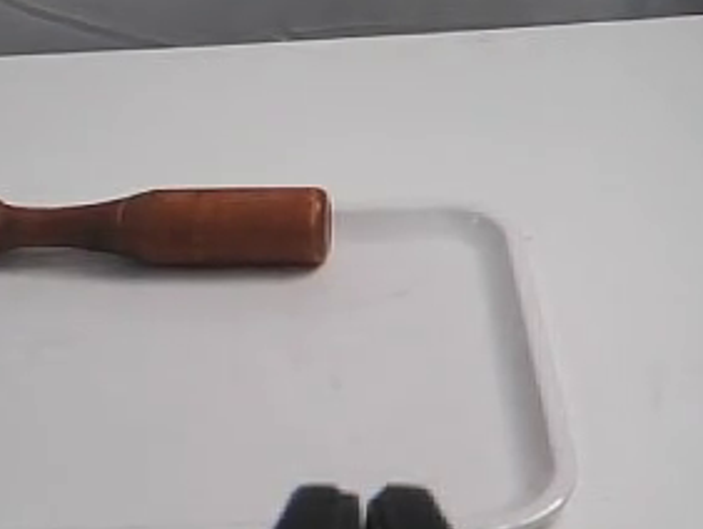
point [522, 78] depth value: 66.6 cm
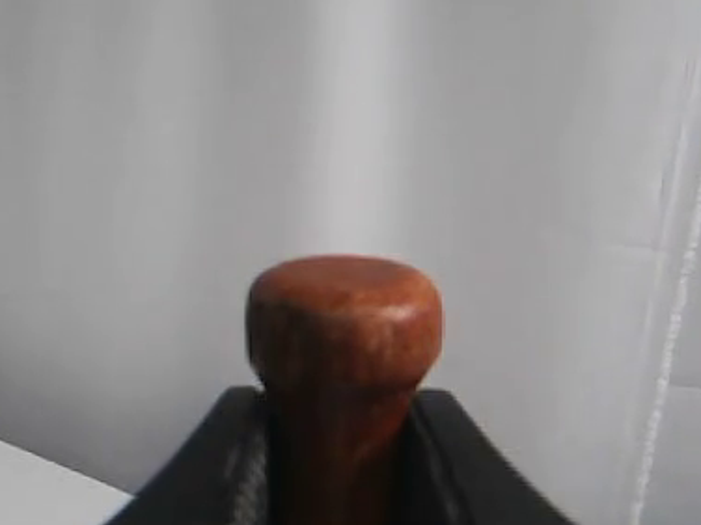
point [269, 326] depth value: 10.8 cm
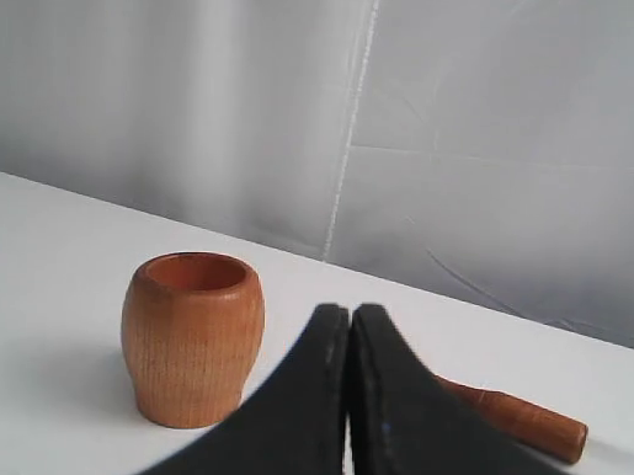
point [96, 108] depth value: 97.9 cm
